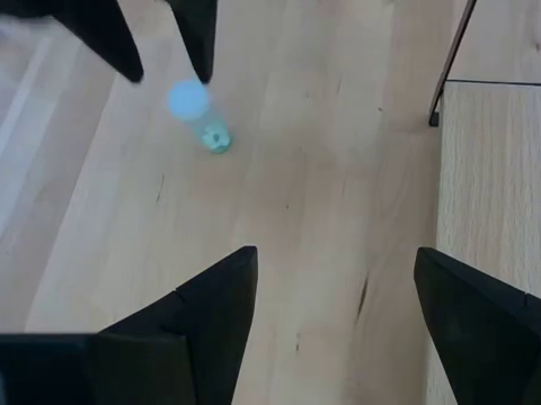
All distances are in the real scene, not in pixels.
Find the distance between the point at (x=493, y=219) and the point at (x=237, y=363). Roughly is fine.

Approximately 170 mm.

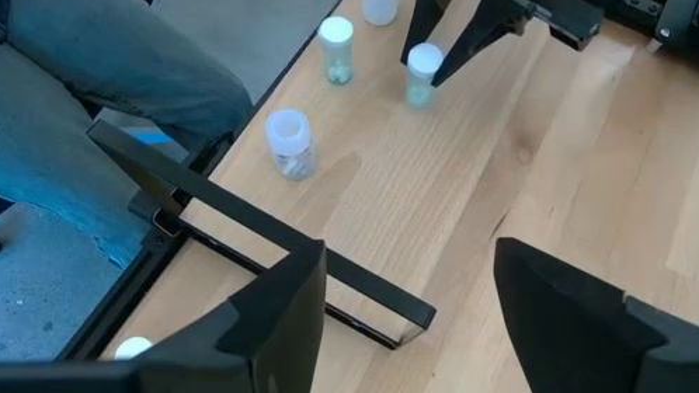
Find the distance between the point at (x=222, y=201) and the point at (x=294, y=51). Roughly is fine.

Approximately 1355 mm.

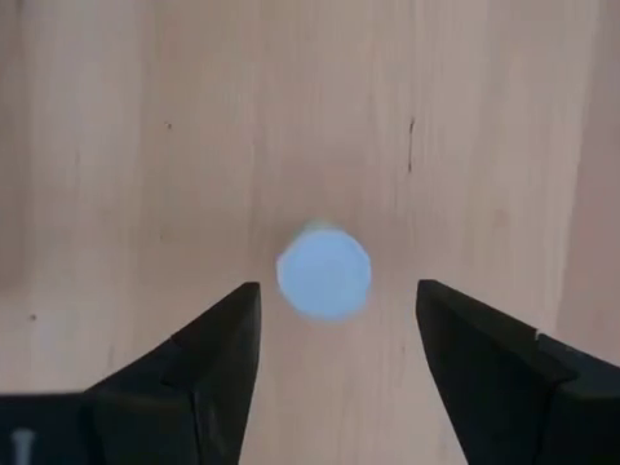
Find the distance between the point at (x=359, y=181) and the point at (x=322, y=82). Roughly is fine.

Approximately 45 mm.

